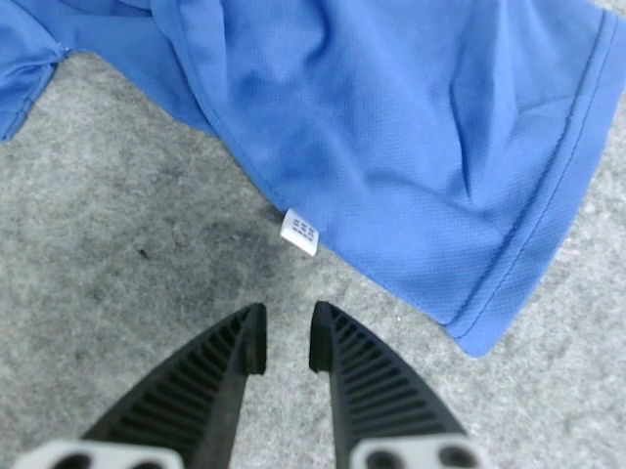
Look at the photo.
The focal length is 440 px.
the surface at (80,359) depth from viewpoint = 6.0 in
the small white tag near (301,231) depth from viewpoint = 6.6 in
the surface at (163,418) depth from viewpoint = 3.3 in
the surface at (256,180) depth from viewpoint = 6.8 in
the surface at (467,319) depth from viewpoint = 6.7 in
